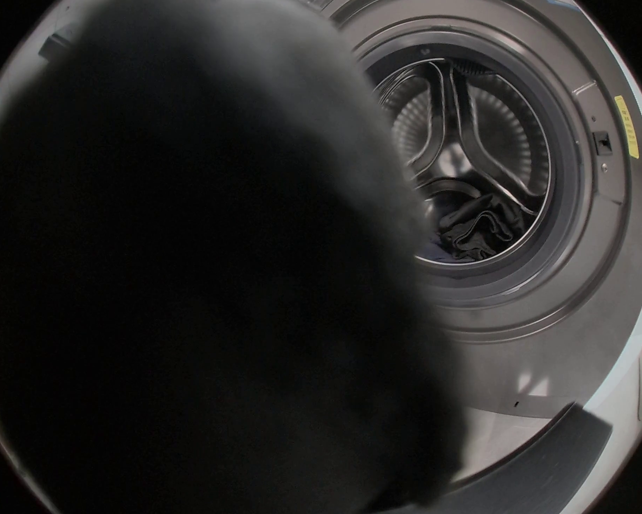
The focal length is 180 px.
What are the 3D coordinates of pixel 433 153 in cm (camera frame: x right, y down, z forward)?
(26.2, -24.3, 35.2)

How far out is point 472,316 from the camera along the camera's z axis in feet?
0.64

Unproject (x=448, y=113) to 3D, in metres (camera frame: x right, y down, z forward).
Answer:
(0.277, -0.312, 0.282)

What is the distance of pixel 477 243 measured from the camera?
0.23m

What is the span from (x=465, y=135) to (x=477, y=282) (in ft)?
1.06

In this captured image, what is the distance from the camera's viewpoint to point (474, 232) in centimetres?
23.9

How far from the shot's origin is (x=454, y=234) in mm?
274

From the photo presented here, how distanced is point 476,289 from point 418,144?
1.208 ft

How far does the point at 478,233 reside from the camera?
23.3 centimetres

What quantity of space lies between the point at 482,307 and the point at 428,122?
40.4 cm

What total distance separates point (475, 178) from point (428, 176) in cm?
11.4

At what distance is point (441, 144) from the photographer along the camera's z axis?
0.33 meters

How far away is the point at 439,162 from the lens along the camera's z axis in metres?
0.35

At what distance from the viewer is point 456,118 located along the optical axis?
27.7 cm

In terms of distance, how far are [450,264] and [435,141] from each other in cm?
29.1

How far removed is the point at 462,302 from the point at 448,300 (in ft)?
0.06

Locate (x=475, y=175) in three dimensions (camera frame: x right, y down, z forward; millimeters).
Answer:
(340, -181, 308)

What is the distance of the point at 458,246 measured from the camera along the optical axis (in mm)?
261
